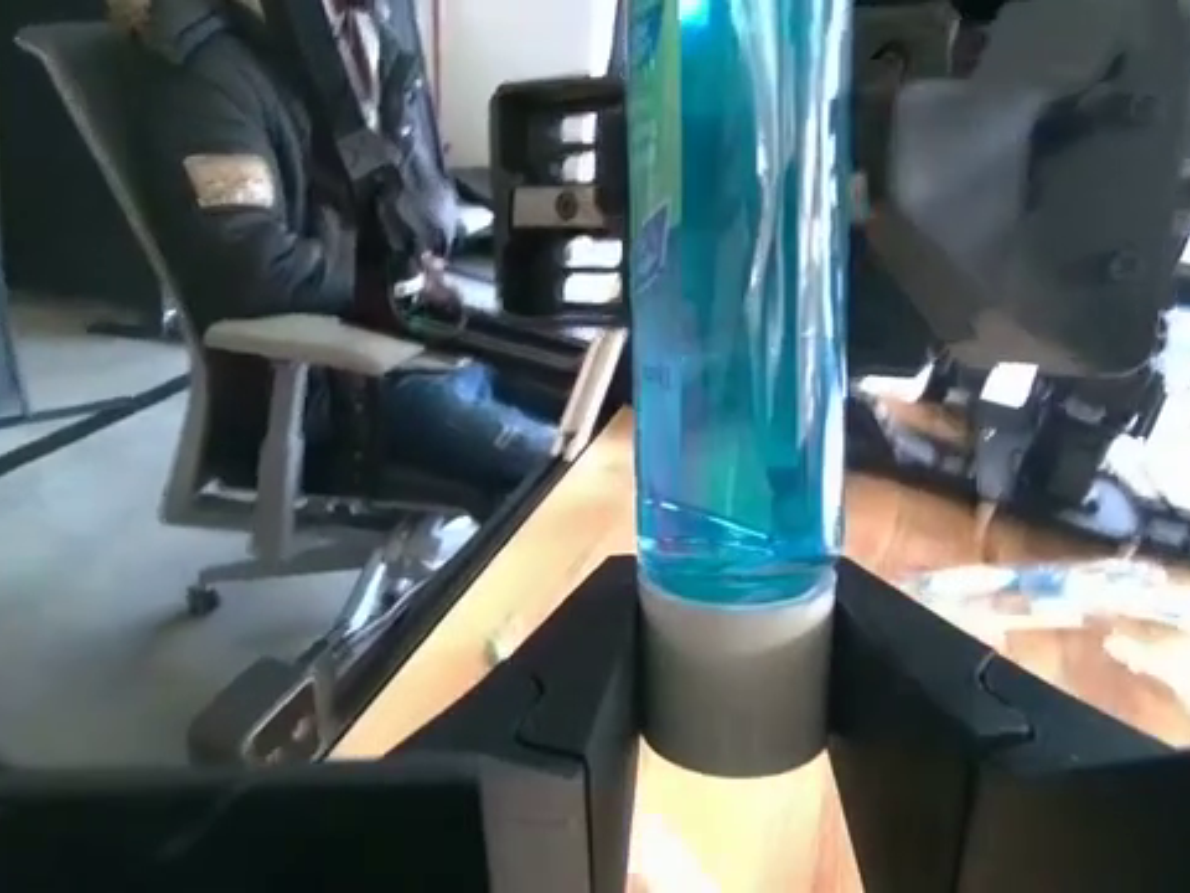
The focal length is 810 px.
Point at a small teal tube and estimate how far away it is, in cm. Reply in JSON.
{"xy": [737, 75], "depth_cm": 7.9}
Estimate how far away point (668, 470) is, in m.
0.088
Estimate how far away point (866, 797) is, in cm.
8.1
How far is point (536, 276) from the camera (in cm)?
20.1
